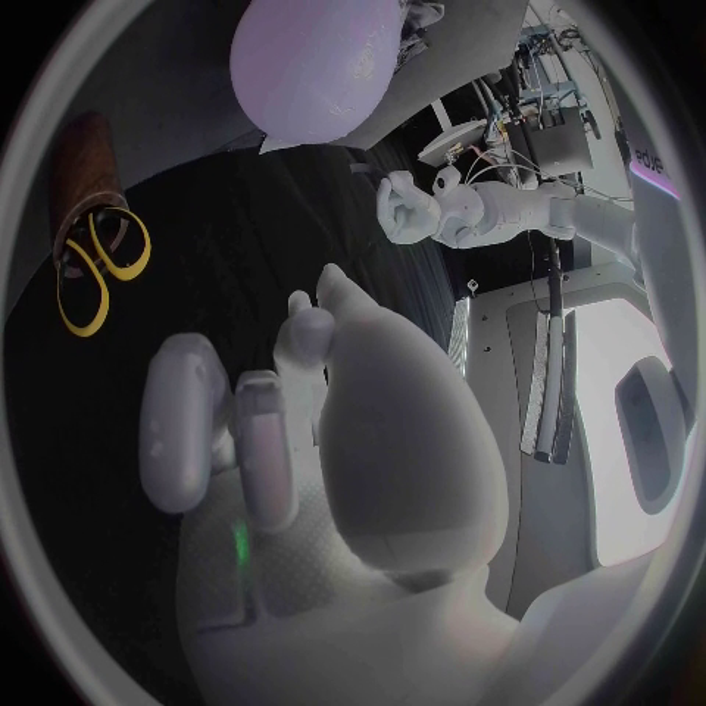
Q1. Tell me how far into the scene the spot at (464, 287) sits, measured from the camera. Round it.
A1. Its depth is about 253 cm.

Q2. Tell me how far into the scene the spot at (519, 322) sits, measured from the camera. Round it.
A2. Its depth is about 170 cm.

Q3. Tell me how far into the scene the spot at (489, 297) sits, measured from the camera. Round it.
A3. Its depth is about 227 cm.

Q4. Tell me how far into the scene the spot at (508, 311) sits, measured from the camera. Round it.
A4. Its depth is about 191 cm.

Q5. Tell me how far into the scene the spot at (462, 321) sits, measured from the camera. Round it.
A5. Its depth is about 228 cm.

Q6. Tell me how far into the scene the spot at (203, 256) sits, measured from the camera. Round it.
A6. Its depth is about 49 cm.

